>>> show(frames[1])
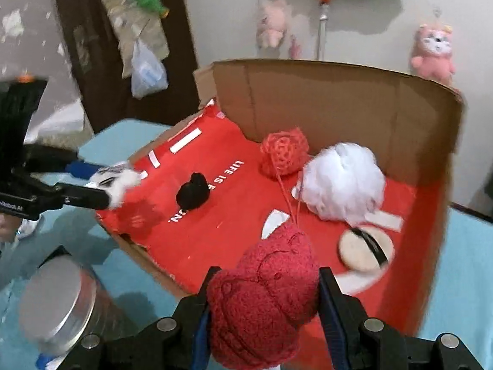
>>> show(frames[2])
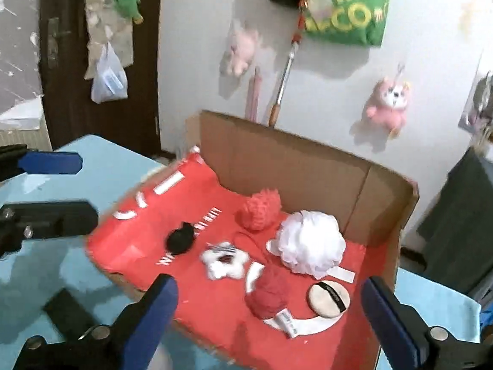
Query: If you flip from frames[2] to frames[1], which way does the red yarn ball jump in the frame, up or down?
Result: Up
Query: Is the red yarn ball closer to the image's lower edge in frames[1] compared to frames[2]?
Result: No
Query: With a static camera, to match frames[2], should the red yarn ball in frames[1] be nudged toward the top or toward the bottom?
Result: Toward the bottom
